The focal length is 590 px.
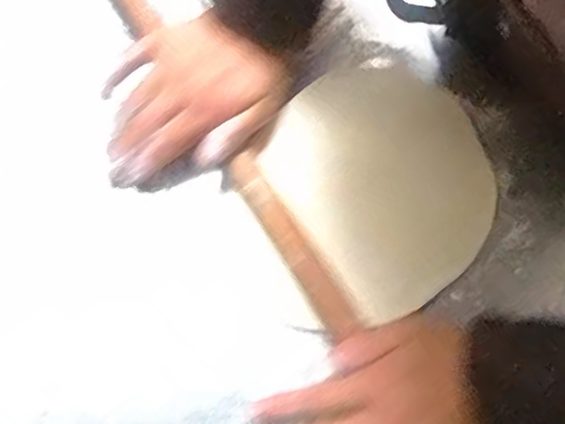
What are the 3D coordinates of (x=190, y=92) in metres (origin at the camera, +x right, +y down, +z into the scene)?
(-0.066, -0.085, 0.419)

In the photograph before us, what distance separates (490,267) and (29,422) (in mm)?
355

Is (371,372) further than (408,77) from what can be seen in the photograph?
No

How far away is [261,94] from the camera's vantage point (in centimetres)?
42.7

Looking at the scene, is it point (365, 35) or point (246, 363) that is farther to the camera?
point (365, 35)

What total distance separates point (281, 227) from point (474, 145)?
17.4cm

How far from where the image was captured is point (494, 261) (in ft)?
1.51

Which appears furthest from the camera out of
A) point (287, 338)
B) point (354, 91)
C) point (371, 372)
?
point (354, 91)

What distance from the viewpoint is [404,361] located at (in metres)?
0.39

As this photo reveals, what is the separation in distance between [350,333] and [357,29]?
258mm

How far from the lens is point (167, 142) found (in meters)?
0.43

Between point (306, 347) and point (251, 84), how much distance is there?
193 mm

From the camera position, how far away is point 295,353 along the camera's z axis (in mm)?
425

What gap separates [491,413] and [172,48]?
332 mm

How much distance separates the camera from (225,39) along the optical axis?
0.43m

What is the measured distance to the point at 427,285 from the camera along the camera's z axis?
0.43m

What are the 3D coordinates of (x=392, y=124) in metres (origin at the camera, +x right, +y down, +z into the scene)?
(0.089, -0.071, 0.477)

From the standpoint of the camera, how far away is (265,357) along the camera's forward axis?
1.404 feet

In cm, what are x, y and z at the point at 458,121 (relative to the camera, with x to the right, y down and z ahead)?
(14.3, -7.4, 48.2)

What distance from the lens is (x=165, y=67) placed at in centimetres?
42.5

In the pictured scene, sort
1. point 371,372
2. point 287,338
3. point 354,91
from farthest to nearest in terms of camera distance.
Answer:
point 354,91 → point 287,338 → point 371,372

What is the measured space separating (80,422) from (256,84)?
0.27 metres

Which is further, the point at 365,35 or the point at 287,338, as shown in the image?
the point at 365,35
